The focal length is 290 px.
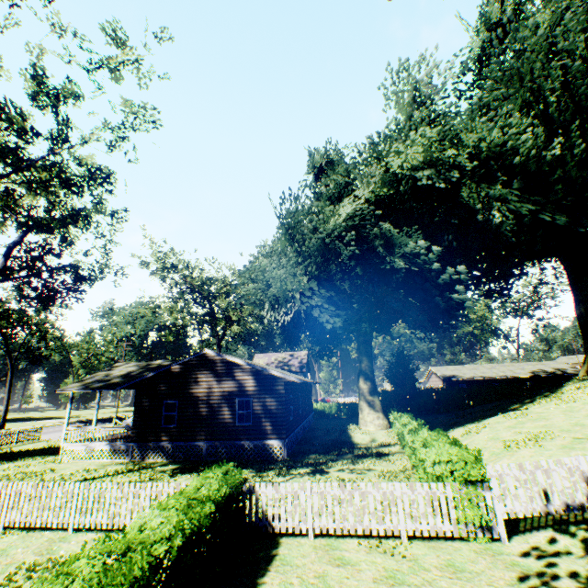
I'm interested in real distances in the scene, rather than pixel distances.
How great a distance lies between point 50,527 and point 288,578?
8492mm

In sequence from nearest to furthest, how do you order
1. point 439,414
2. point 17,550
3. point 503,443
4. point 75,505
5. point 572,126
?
point 17,550 → point 75,505 → point 503,443 → point 572,126 → point 439,414

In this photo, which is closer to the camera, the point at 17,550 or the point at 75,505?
the point at 17,550

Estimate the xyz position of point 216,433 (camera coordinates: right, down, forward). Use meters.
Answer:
(-4.86, 8.71, 18.39)

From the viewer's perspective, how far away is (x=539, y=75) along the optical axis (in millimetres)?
13102

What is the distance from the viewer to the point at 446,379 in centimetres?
4847

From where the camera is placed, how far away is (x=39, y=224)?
1363 centimetres

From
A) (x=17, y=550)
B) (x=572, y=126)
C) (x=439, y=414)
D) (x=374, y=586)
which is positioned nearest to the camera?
(x=374, y=586)

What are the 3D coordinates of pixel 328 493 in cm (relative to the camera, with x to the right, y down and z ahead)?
(99, 575, 846)

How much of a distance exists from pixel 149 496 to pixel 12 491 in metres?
4.97

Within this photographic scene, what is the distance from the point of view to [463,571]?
655cm

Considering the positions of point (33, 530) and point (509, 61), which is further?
point (509, 61)

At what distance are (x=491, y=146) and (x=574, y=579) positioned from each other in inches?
956

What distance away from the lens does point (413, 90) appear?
819 inches

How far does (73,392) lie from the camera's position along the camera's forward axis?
20.6 m

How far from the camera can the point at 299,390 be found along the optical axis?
25.3 meters

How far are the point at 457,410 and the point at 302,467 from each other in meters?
31.5

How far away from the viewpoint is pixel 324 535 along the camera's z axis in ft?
27.6

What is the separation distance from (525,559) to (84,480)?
17984 mm

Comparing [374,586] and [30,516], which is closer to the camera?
[374,586]

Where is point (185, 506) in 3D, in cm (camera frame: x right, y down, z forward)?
(-222, 435, 601)

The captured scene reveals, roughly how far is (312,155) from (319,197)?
4136 mm

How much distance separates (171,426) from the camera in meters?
18.9
